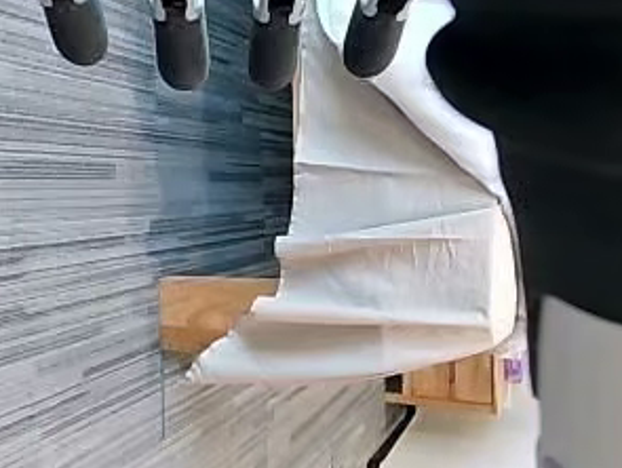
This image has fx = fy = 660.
How much farther from the camera is pixel (201, 281) than pixel (488, 254)? Give it in mm. No need to be exact.
Answer:
By about 239 millimeters.
Say the depth of pixel (302, 178). Give it in mm. No need to be exact.
Answer:
Its depth is about 1050 millimeters.
Let me check the distance from pixel (247, 410) to pixel (201, 281). Give it in mm. No need to be exact.
Answer:
Around 467 millimeters, point to point.
How far is it from pixel (302, 178) over to pixel (140, 218)? Give it in mm. No need to be exact.
Answer:
They're about 296 millimeters apart.
